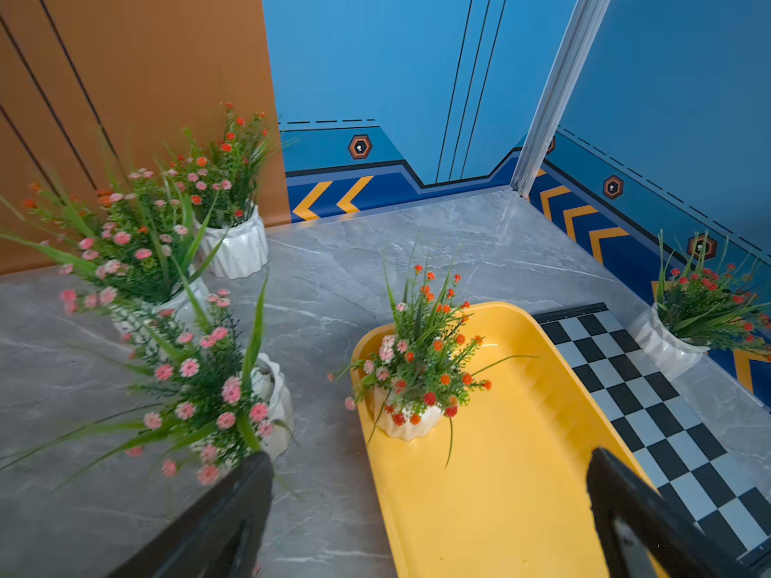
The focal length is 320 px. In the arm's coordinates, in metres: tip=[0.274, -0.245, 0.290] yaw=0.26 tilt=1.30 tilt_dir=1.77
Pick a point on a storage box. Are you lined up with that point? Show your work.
Storage box: pixel (505, 500)
Spot straight below the gripper: below the picture
Error right in the picture ≈ 0.136 m
Error up in the picture ≈ 0.069 m
Picture right, in the arm's axes = (cos(yaw), sin(yaw)) = (cos(0.26), sin(0.26)) = (0.966, 0.257)
Picture up, in the arm's axes = (-sin(yaw), cos(yaw)) = (-0.257, 0.966)
Move = error right × picture right + error up × picture up = 0.136 × (0.966, 0.257) + 0.069 × (-0.257, 0.966) = (0.114, 0.102) m
Goal = tip + move = (0.274, -0.245) + (0.114, 0.102) = (0.388, -0.143) m
Length of the move = √(0.114² + 0.102²) = 0.153 m
Lined up (within 0.02 m)? 0.153 ≥ 0.02, so no
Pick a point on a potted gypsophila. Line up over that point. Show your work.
Potted gypsophila: pixel (414, 381)
Spot straight below the gripper: below the picture
Error right in the picture ≈ 0.011 m
Error up in the picture ≈ 0.101 m
Picture right, in the arm's axes = (cos(yaw), sin(yaw)) = (cos(0.26), sin(0.26)) = (0.966, 0.257)
Picture up, in the arm's axes = (-sin(yaw), cos(yaw)) = (-0.257, 0.966)
Move = error right × picture right + error up × picture up = 0.011 × (0.966, 0.257) + 0.101 × (-0.257, 0.966) = (-0.015, 0.100) m
Goal = tip + move = (0.274, -0.245) + (-0.015, 0.100) = (0.259, -0.145) m
Length of the move = √((-0.015)² + 0.100²) = 0.101 m
Lined up already (within 0.02 m)? 0.101 ≥ 0.02, so no
